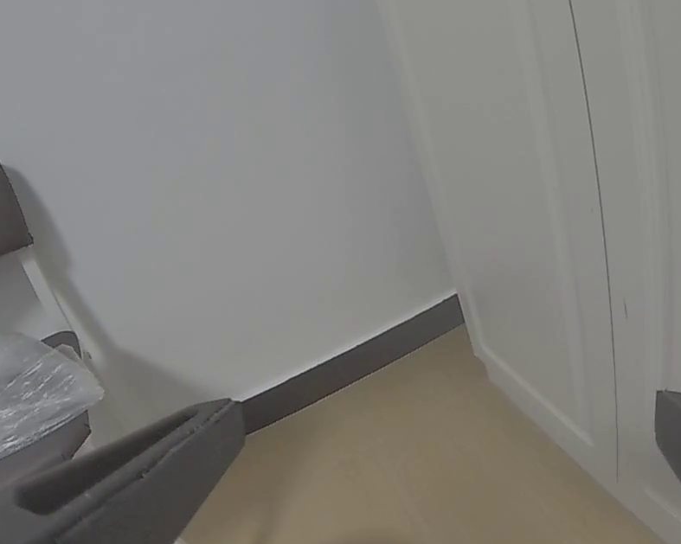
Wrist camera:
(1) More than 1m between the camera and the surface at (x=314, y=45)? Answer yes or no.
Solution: no
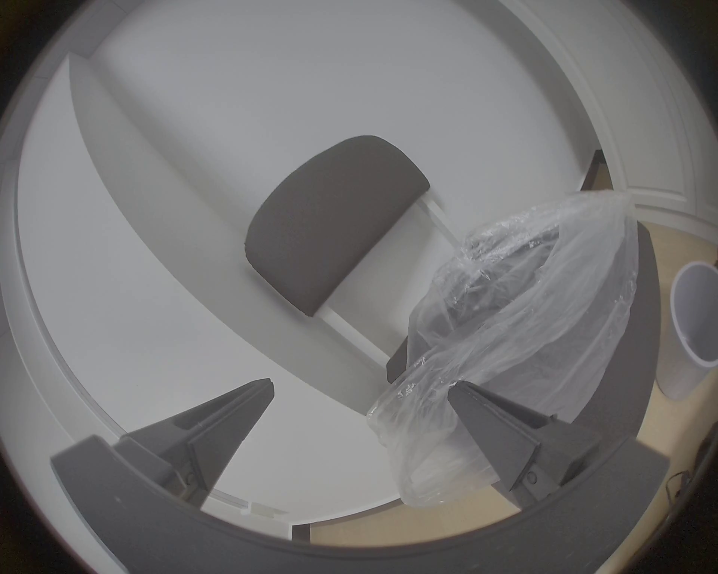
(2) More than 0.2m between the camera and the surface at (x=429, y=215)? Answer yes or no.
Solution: yes
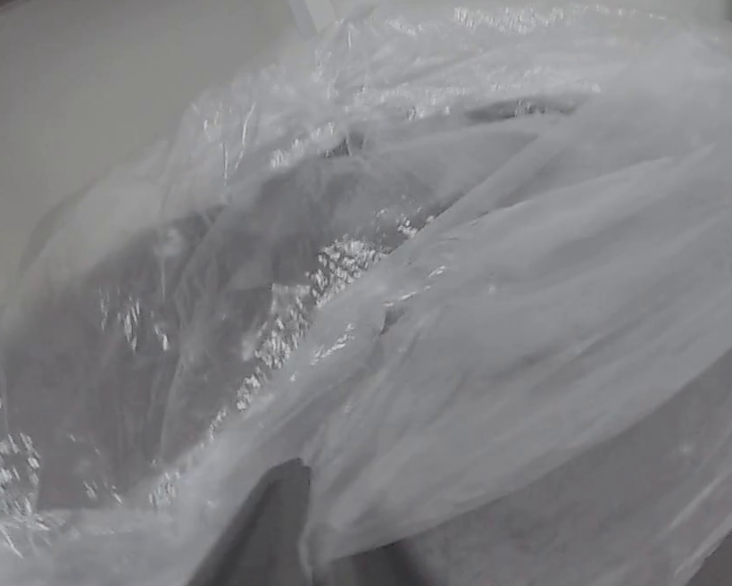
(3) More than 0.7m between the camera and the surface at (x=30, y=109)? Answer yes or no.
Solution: no
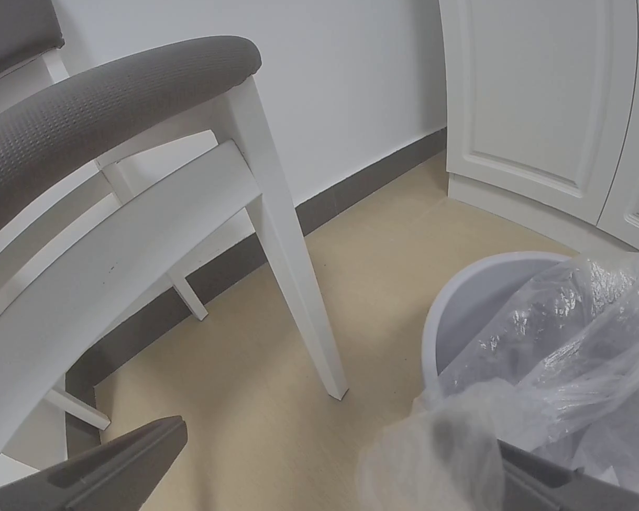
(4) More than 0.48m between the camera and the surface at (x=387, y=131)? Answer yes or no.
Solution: yes
